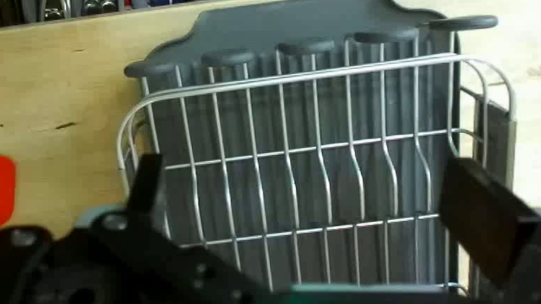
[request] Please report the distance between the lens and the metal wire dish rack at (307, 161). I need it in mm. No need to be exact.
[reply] 499 millimetres
